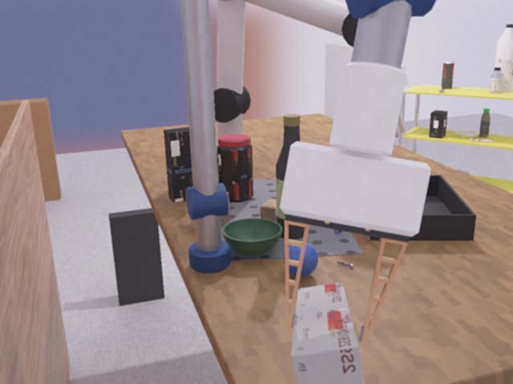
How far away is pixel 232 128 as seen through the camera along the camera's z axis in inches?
58.38

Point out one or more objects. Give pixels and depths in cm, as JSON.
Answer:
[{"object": "box", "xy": [325, 338], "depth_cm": 41.0}, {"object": "bowl", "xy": [252, 234], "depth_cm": 103.7}]

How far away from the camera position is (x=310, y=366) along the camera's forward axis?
385 mm

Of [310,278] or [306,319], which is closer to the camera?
[306,319]

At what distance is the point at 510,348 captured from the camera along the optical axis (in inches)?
27.91

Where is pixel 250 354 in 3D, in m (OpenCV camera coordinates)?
(-0.008, 0.209, 0.708)

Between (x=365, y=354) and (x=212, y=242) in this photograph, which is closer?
(x=365, y=354)

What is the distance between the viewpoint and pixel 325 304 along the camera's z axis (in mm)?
503

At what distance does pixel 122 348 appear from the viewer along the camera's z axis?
2299 millimetres

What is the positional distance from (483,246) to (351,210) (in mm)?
646

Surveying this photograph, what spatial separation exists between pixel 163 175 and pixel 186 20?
2.279 ft

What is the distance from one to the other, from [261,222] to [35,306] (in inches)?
25.78

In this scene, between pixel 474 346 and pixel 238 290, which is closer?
pixel 474 346

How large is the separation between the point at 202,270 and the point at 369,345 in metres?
0.316

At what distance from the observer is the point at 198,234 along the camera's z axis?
0.920 metres

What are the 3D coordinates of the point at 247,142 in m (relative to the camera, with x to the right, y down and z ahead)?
(-0.020, -0.108, 1.213)

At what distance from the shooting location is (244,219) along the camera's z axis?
103.7cm

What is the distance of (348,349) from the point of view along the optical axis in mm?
381
